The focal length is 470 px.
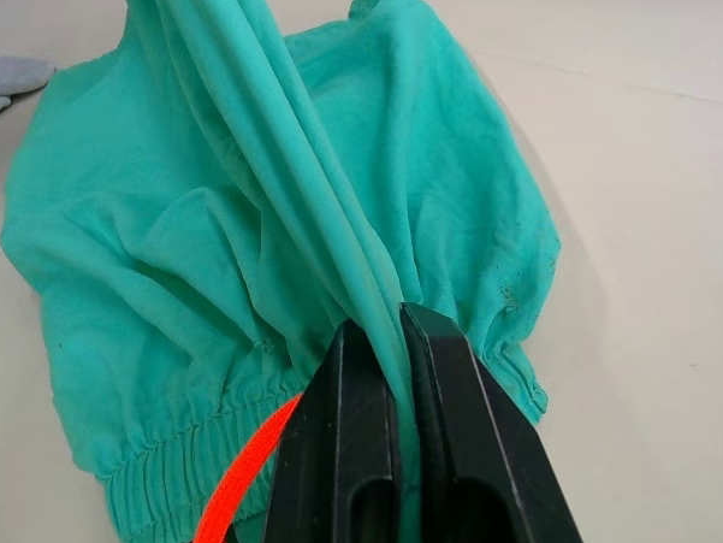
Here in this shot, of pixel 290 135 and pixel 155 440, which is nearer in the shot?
pixel 290 135

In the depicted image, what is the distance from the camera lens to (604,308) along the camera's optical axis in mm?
143

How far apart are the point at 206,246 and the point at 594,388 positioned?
0.120 m

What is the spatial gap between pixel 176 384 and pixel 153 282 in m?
0.035

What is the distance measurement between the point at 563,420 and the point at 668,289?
0.060m

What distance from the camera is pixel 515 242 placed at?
13.6 cm

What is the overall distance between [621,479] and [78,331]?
0.519 feet

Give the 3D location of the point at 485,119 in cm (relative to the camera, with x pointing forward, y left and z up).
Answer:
(16.1, -4.3, 5.2)

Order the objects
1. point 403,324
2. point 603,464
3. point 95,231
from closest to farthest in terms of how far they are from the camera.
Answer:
point 403,324 → point 603,464 → point 95,231

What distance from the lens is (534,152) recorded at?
0.193m

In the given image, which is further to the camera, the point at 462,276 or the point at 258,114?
the point at 462,276

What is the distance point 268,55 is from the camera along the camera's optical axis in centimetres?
8.4

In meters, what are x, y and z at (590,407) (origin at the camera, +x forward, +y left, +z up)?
(0.129, -0.063, -0.038)

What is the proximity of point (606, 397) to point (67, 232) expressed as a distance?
0.183m

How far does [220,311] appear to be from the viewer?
0.444 feet

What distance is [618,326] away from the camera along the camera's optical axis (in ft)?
0.462

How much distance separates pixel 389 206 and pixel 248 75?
6.3 cm

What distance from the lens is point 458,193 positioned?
146 millimetres

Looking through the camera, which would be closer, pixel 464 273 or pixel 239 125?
pixel 239 125

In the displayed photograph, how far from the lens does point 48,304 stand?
0.497 ft

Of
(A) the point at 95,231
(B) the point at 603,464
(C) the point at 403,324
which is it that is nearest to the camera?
(C) the point at 403,324

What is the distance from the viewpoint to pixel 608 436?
0.124m

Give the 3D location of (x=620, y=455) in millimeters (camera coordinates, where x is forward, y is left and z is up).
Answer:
(121, -68, -48)
